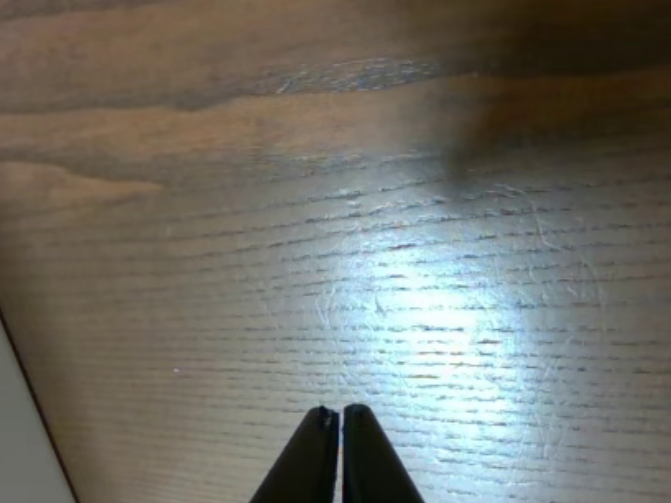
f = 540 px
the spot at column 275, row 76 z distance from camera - 4.9 inches
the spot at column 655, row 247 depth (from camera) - 4.4 inches
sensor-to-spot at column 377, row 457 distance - 2.9 inches
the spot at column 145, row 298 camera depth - 6.7 inches
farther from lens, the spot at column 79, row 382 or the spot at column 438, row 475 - The spot at column 79, row 382
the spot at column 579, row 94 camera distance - 4.2 inches
